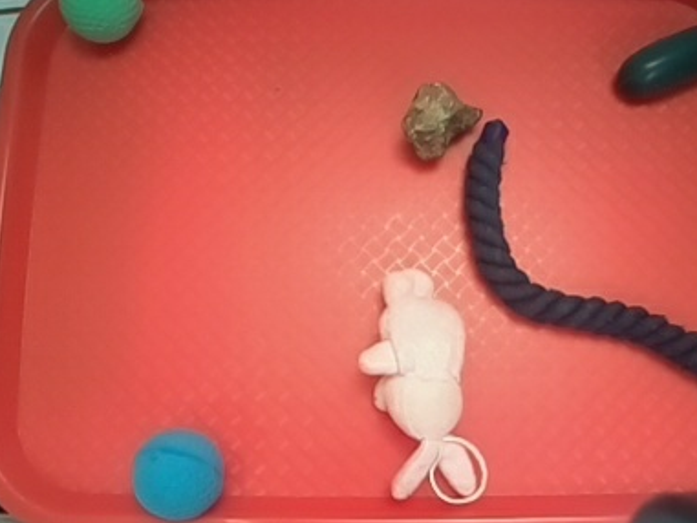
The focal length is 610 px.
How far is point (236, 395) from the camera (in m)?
0.30
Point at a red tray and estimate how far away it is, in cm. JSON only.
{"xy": [209, 170], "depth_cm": 30.8}
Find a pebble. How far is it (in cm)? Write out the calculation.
Location: (677, 63)
Endpoints: (666, 38), (688, 86)
Size in the image = sqrt((688 - 666)**2 + (86 - 38)**2) = 53 px
Actual size ~ 2.7 cm
Depth = focal length * actual size / size in the image = 610 * 2.7 / 53 = 31.1 cm
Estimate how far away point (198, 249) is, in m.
0.30
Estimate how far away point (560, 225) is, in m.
0.30
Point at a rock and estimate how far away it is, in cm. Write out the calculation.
Location: (436, 117)
Endpoints: (410, 145), (457, 97)
Size in the image = sqrt((457 - 410)**2 + (145 - 97)**2) = 67 px
Actual size ~ 3.1 cm
Depth = focal length * actual size / size in the image = 610 * 3.1 / 67 = 28.2 cm
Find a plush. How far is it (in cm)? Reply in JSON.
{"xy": [427, 364], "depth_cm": 26.3}
